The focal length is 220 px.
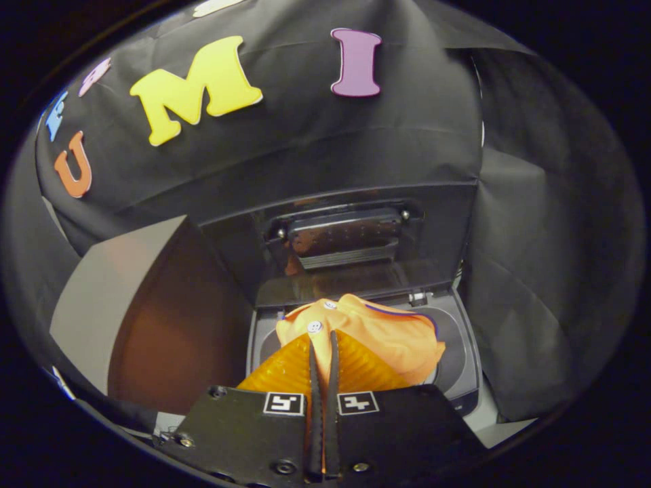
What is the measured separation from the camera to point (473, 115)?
1.258 feet

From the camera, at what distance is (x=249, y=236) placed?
27.2 centimetres

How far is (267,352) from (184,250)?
0.239 m

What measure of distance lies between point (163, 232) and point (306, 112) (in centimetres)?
47.1

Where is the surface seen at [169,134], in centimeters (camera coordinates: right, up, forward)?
(-44.5, 36.2, 41.9)

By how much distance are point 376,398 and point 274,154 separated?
2.058 feet

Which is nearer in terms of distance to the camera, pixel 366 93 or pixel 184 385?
pixel 184 385

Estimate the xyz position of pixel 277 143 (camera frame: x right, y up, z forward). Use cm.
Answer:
(-13.2, 31.6, 52.8)

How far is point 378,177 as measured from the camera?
624 millimetres

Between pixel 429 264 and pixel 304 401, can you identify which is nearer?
pixel 304 401

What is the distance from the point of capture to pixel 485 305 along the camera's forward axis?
1.961 feet

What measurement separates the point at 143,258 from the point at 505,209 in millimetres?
796

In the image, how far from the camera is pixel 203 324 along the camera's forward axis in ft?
0.868

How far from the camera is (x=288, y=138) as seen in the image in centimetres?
52.2

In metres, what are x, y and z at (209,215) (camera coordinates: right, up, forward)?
(-0.396, 0.111, 0.665)

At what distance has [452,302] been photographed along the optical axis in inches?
12.46

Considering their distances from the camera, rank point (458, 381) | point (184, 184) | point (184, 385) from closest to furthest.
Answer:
point (184, 385) → point (458, 381) → point (184, 184)

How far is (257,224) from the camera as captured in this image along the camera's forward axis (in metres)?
0.259

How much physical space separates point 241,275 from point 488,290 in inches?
29.55

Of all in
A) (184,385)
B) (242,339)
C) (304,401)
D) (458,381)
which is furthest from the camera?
(242,339)

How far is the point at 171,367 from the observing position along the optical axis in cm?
16.7
